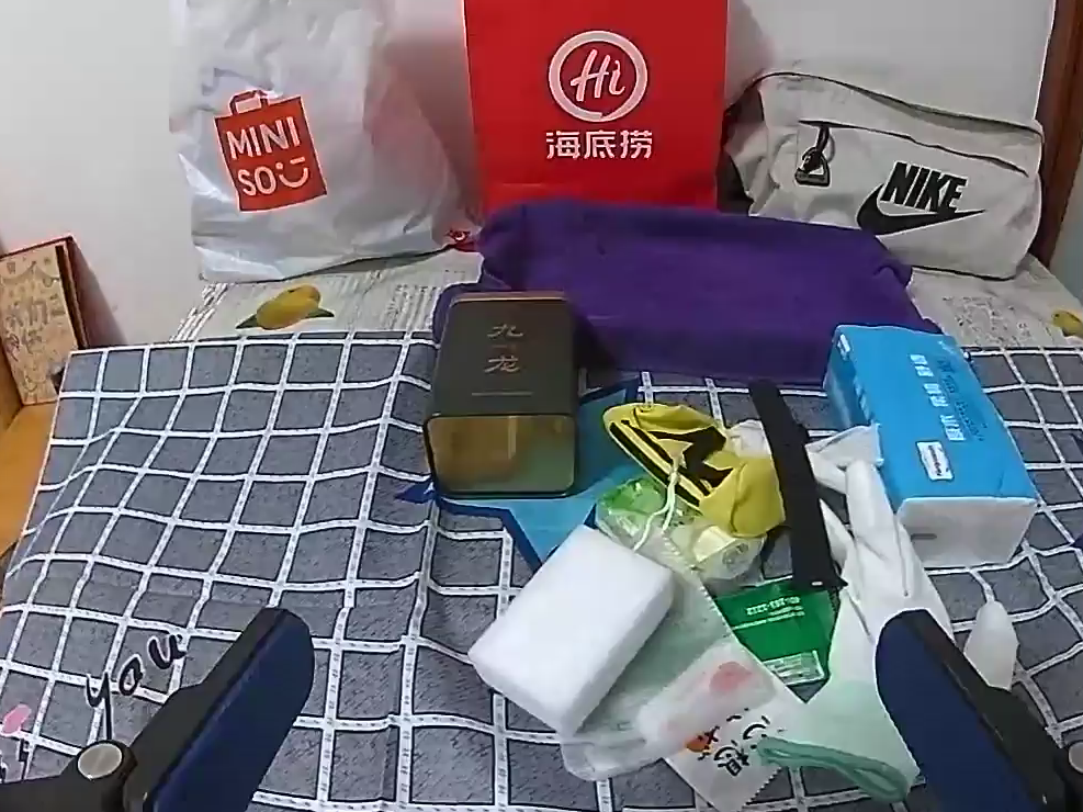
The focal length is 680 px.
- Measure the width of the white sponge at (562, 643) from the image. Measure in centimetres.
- 5.3 cm
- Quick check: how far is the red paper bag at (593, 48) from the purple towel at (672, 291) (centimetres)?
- I get 22.5 cm.
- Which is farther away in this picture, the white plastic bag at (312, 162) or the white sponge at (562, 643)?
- The more distant is the white plastic bag.
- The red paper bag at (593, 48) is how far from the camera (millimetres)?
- Maybe 516 mm.
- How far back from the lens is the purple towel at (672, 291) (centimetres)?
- 54.0 cm from the camera.
